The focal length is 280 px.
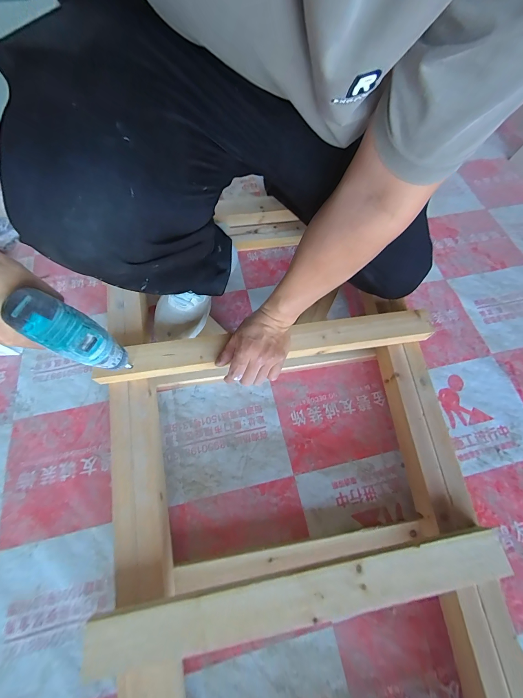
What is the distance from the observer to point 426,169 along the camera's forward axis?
230mm

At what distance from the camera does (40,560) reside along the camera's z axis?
45.4 cm

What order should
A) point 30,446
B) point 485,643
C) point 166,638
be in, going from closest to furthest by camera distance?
point 166,638, point 485,643, point 30,446

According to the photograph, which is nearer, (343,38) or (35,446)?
(343,38)

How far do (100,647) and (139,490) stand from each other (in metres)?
0.17

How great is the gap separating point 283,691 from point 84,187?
2.100ft

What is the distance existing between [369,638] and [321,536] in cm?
14.3

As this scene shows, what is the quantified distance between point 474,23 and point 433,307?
584 mm

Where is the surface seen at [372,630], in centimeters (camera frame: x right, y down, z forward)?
(16.7, 42.0, 43.0)

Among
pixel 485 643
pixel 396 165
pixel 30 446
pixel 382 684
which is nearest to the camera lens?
pixel 396 165

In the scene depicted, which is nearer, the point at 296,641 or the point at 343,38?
the point at 343,38

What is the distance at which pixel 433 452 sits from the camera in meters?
0.46

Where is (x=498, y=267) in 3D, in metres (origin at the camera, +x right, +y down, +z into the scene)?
(0.585, -0.200, 0.692)

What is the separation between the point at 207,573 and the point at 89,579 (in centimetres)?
18.3

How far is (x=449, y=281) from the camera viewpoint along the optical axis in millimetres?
688

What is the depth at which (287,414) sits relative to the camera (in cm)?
55.8

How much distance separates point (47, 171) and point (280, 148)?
0.827ft

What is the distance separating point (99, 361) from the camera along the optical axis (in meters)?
0.36

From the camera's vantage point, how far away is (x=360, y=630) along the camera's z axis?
1.403ft

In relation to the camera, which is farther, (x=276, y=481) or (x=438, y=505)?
(x=276, y=481)

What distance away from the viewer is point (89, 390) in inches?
22.32

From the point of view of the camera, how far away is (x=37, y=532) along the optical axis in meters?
0.47

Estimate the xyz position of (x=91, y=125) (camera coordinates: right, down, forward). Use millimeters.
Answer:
(-107, -141, 178)
